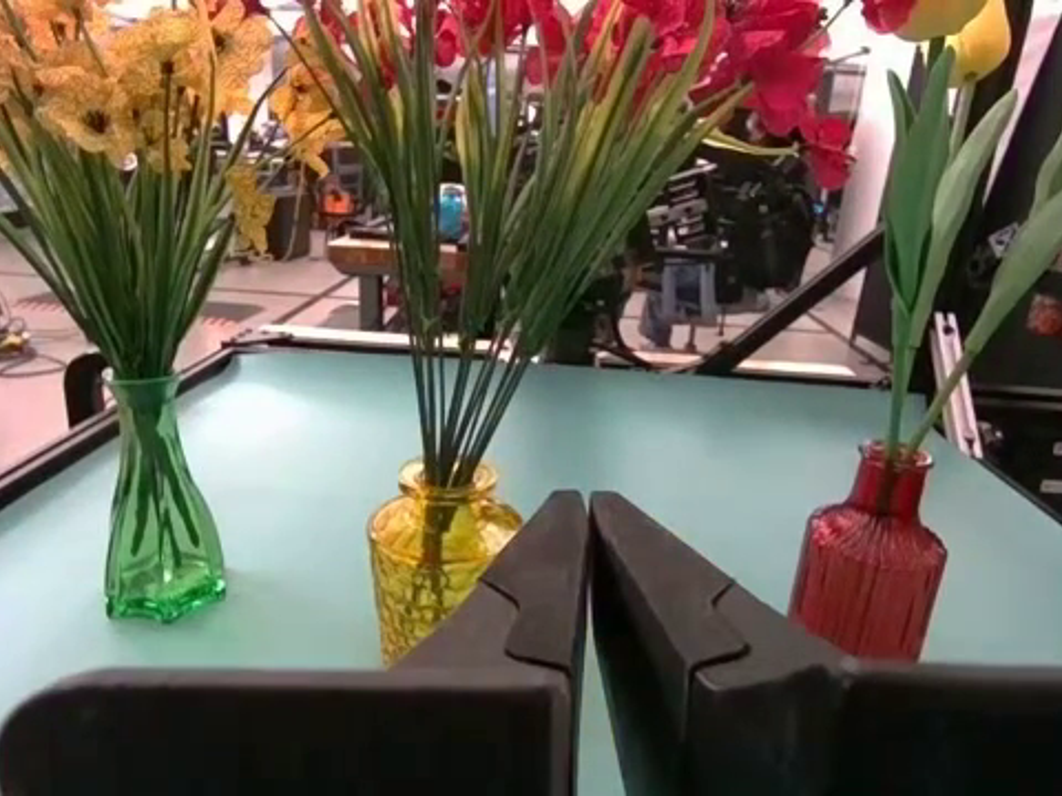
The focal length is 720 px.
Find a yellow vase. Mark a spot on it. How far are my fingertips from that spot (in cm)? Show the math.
Where the fingertips would meet: at (593, 529), depth ~ 11.0 cm
Yellow vase: at (441, 531), depth ~ 30.7 cm
Forward = object depth - fingertip depth = 30.7 - 11.0 = 19.7 cm
Right of the fingertips ~ -4.7 cm
Down from the fingertips ~ 3.6 cm
Total distance = sqrt(forward**2 + right**2 + down**2) = sqrt(19.7**2 + (-4.7)**2 + 3.6**2) = 20.6 cm
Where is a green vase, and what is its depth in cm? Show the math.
Position in the image: (164, 575)
Edges: (164, 379), (164, 622)
Span in pixels = 622 - 379 = 243 px
True span ~ 12.7 cm
Depth = focal length * true span / span in pixels = 720 * 12.7 / 243 = 37.6 cm
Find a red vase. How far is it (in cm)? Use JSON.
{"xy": [872, 553], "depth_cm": 30.4}
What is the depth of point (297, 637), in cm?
36.3
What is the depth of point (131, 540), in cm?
36.6
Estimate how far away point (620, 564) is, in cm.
8.1
